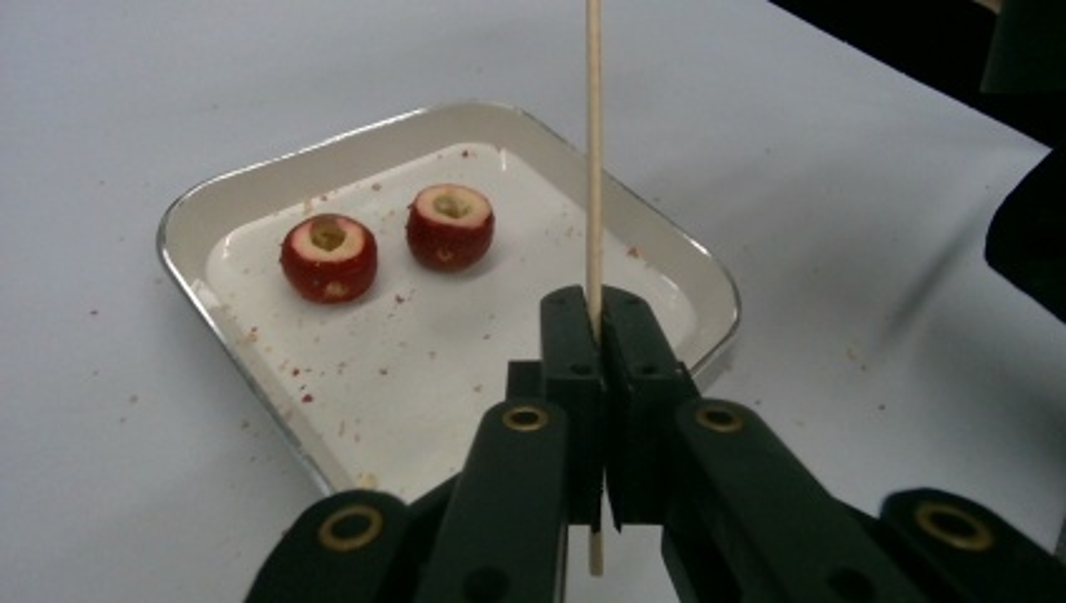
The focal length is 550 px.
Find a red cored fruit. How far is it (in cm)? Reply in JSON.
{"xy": [330, 244], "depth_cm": 17.3}
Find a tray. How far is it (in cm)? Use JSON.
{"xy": [375, 373], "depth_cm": 16.3}
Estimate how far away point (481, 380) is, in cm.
16.8
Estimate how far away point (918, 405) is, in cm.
20.0
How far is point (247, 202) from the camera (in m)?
0.188
